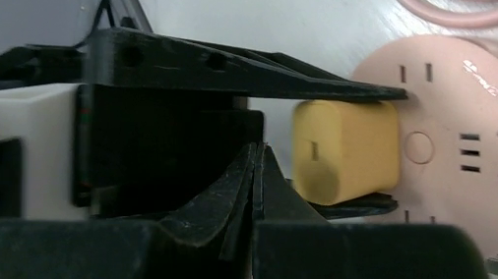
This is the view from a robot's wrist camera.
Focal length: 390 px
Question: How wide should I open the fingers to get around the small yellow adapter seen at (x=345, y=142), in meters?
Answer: 0.047

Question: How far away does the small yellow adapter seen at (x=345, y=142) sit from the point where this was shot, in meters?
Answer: 0.152

